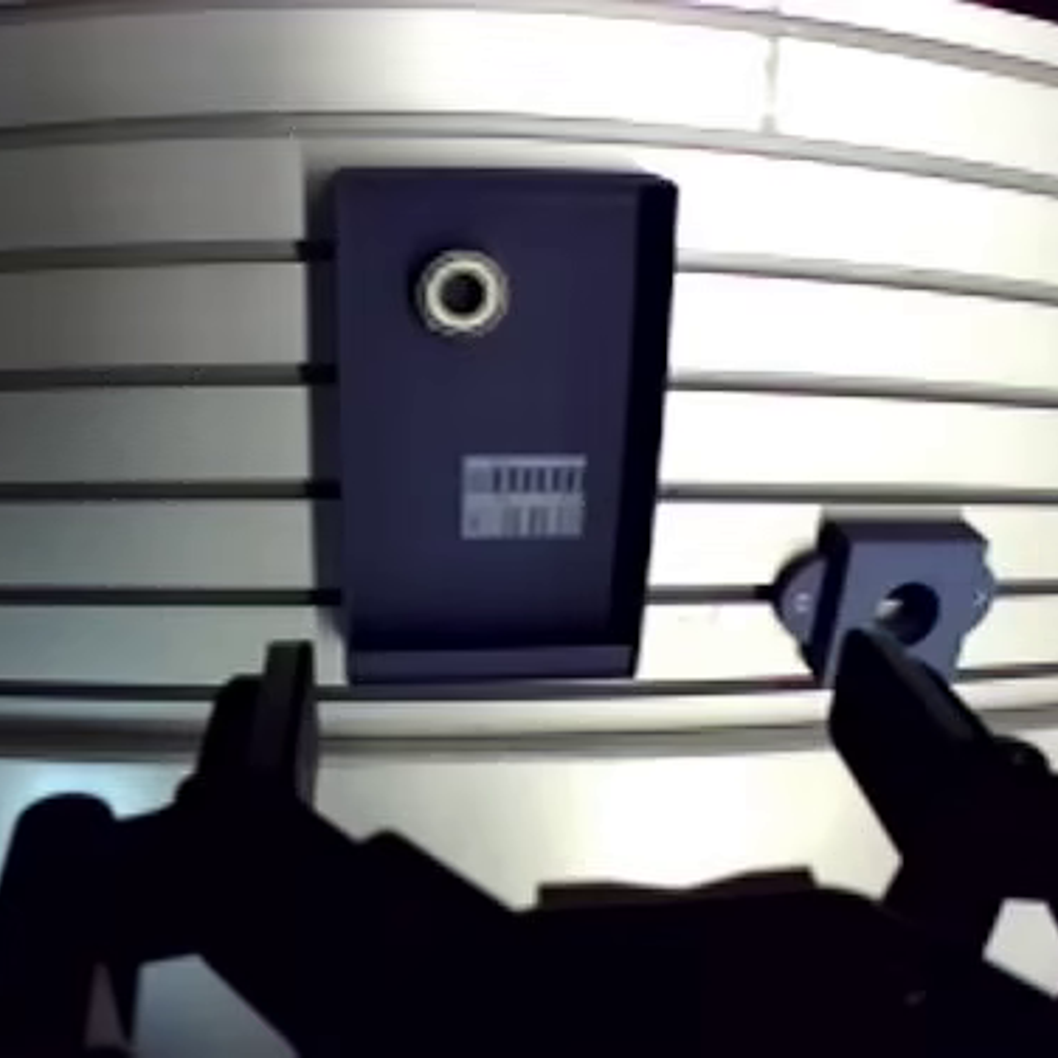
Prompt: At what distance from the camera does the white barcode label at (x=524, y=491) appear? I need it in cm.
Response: 44.4

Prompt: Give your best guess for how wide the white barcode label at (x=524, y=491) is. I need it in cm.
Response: 3.5

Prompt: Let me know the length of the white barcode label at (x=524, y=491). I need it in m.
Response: 0.051

